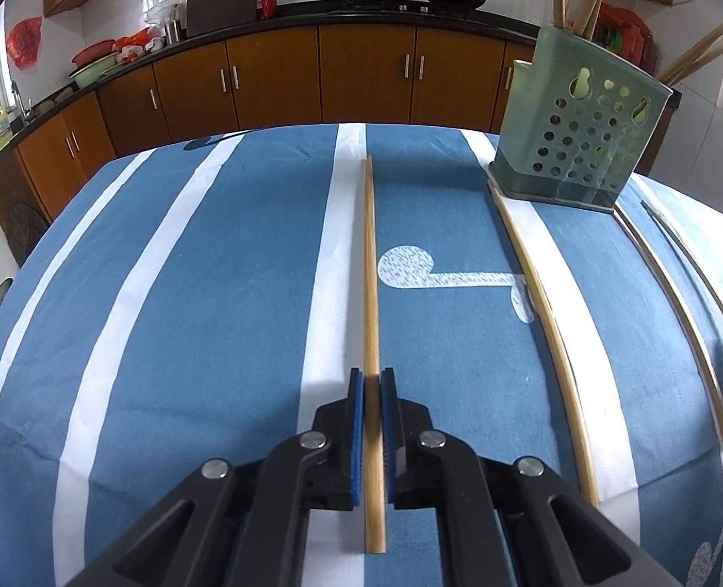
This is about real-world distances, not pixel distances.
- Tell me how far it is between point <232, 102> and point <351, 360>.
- approx. 143.0cm
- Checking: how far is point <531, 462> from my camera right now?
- approx. 6.0cm
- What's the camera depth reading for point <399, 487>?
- approx. 6.1cm
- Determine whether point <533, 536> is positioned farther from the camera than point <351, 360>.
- no
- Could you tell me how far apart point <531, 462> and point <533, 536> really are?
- approx. 2.1cm
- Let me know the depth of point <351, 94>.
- approx. 114.1cm
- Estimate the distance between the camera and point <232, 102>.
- approx. 112.5cm
